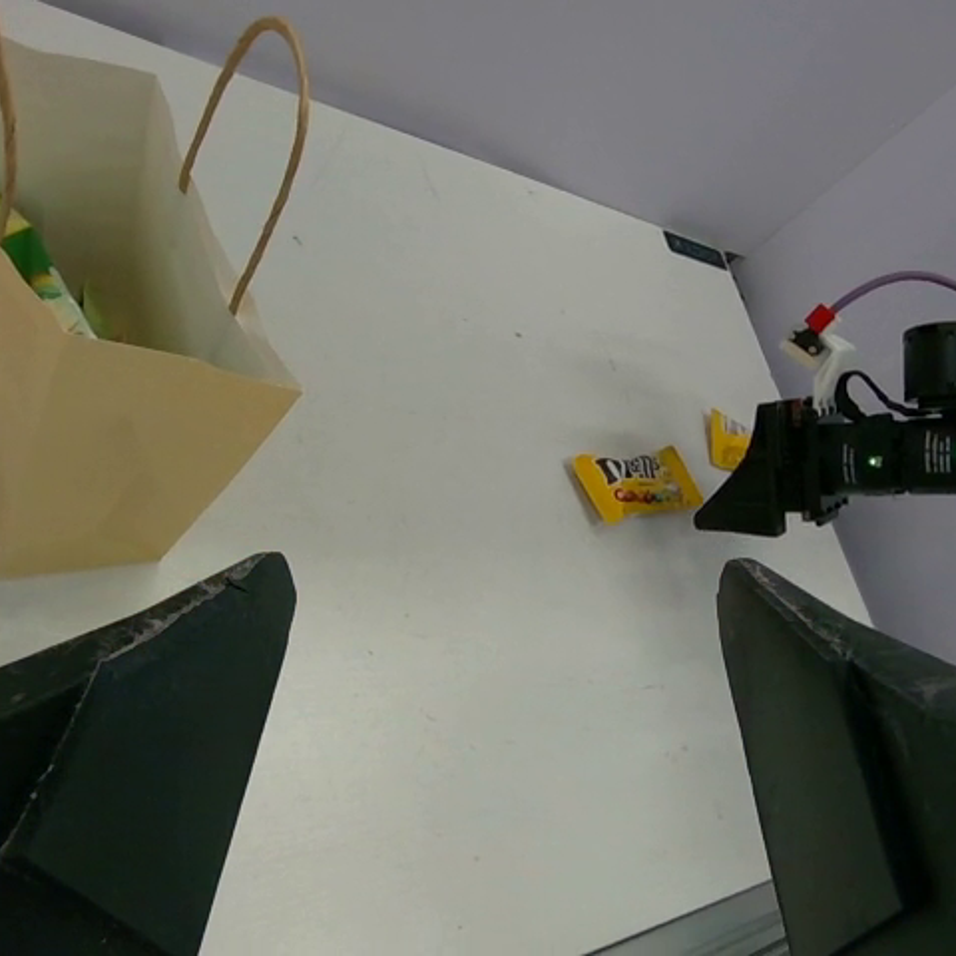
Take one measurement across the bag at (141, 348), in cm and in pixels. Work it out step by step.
Real span ~ 23.1 cm
Opposite edges: (108, 64), (165, 551)
Span in the image = sqrt((165 - 108)**2 + (551 - 64)**2) = 490 px
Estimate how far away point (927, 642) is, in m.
0.836
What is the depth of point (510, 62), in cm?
70.7
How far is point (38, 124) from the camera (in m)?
0.317
